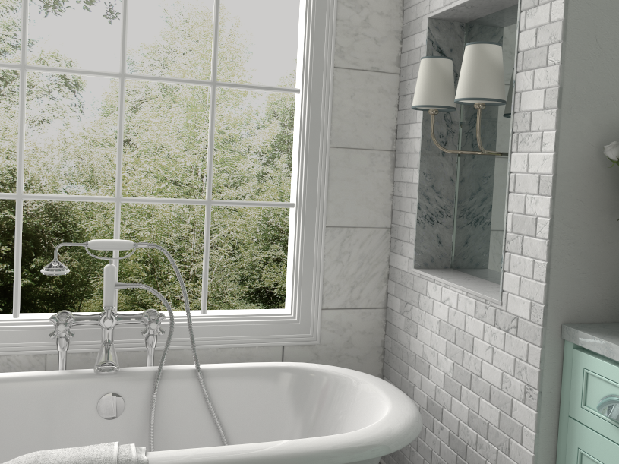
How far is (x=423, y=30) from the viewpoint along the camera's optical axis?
9.51ft

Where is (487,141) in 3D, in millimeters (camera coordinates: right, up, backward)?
(730, 369, -2715)

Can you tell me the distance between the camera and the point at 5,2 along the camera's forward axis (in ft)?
23.6

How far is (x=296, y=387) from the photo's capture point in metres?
2.80

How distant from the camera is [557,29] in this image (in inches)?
78.6

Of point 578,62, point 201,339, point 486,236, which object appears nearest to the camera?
point 578,62

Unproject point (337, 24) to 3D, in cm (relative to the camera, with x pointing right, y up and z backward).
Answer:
(13, 94, -302)

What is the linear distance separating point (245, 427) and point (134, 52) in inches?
231

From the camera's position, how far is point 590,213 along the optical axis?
2.07 metres

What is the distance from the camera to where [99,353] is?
2.66 m

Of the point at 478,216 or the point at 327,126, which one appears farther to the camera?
the point at 327,126

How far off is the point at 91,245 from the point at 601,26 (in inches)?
78.3

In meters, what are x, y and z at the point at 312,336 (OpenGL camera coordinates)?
(0.01, -0.48, -3.14)

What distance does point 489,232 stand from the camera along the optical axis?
2.70 metres

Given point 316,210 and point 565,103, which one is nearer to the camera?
point 565,103

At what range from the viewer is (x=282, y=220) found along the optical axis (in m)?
8.32

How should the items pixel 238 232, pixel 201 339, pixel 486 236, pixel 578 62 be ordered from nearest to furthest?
pixel 578 62, pixel 486 236, pixel 201 339, pixel 238 232

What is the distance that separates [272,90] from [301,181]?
0.43 meters

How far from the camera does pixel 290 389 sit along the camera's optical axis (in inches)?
110

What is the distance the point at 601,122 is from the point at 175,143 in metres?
6.35

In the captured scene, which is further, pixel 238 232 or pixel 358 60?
pixel 238 232

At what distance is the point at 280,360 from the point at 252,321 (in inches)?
9.1

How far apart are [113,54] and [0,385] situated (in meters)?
5.75
